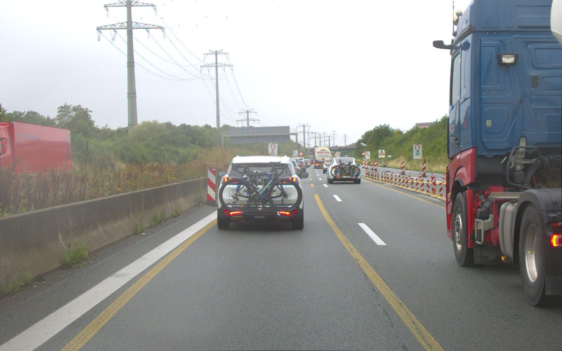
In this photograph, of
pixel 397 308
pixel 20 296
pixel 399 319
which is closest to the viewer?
pixel 399 319

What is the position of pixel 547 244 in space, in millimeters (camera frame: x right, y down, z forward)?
(2631, 706, 9829)

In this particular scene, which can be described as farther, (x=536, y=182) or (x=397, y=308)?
(x=536, y=182)

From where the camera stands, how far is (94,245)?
14.7 m

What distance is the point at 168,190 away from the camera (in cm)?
2474

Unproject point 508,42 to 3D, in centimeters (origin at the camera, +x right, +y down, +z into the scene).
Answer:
(289, -162, 1261)

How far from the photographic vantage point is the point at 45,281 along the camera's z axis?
1185cm

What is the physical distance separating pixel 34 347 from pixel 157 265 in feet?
19.8

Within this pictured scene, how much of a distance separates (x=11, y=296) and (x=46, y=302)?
376 mm

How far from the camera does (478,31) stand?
13.3 meters

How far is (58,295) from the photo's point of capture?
440 inches

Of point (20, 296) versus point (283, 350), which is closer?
point (283, 350)

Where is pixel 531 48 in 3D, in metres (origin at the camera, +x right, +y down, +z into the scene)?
(3.17, -1.54, 12.62)

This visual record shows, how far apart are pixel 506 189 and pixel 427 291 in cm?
217

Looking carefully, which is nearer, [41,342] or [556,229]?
[41,342]

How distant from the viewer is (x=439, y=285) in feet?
39.9

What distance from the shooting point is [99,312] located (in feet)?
32.3

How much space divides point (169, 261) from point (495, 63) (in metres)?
5.46

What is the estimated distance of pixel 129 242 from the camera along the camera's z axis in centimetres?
1777

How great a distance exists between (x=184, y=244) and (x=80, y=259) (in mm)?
3806

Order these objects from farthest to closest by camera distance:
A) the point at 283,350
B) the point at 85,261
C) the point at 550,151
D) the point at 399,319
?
the point at 85,261 > the point at 550,151 > the point at 399,319 > the point at 283,350

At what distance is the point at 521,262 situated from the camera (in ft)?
36.1

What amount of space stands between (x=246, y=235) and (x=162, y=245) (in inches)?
101
